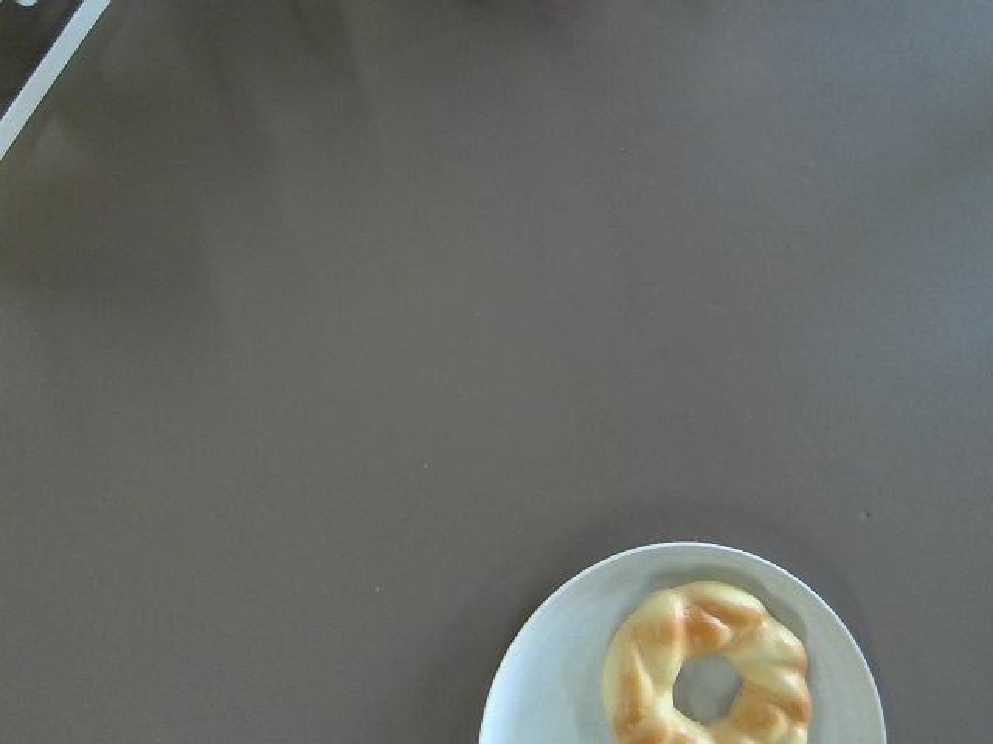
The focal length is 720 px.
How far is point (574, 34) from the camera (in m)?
0.398
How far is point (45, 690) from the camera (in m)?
0.336
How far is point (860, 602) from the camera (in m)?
0.383
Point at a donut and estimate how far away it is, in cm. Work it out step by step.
Location: (702, 619)
Endpoints: (605, 662), (807, 662)
Size in the image = 807 - 605 = 202 px
True size ≈ 10.1 cm
Depth = focal length · true size / size in the image = 720 · 10.1 / 202 = 36.0 cm
